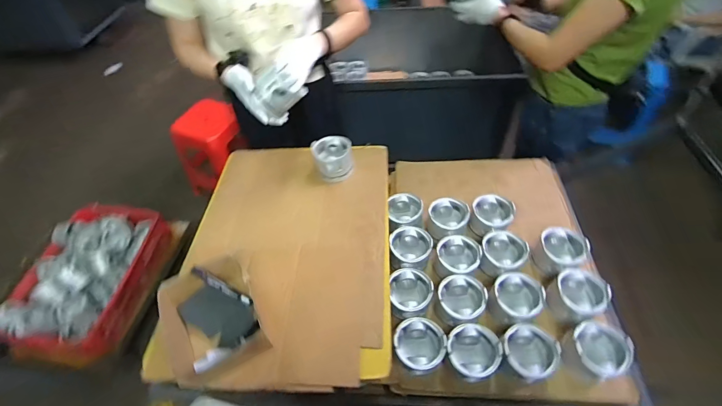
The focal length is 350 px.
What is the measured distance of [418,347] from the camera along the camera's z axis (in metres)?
0.751

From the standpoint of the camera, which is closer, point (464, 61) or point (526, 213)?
point (526, 213)

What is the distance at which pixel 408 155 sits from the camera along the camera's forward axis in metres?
1.428

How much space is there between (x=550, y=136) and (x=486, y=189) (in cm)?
28.3

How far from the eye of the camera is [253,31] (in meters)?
0.857

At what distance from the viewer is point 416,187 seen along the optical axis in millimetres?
1102

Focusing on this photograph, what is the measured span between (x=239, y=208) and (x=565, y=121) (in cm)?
100.4

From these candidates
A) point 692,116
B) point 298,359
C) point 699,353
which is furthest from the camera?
point 692,116

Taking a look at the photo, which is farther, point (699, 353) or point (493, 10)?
point (699, 353)

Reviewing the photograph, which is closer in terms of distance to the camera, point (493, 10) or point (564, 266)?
point (564, 266)

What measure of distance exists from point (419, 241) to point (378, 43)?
1520mm

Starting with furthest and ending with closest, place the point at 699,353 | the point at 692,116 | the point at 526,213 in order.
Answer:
1. the point at 692,116
2. the point at 699,353
3. the point at 526,213

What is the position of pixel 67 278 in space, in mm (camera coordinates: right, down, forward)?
(-1117, 286, 1335)

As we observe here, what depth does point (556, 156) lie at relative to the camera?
1136 mm

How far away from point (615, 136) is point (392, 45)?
1.229 m

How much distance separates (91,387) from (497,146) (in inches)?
74.77

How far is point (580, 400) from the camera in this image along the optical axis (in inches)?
29.07

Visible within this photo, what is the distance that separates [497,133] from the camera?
149.2 cm

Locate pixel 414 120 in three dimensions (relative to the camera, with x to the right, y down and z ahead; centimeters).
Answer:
(21.1, -32.4, 137.8)

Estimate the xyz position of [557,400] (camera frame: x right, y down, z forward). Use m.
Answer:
(0.419, 0.421, 0.747)

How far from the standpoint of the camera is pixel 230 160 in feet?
3.499

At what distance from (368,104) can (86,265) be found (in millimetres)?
1249

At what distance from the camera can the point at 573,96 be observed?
40.31 inches
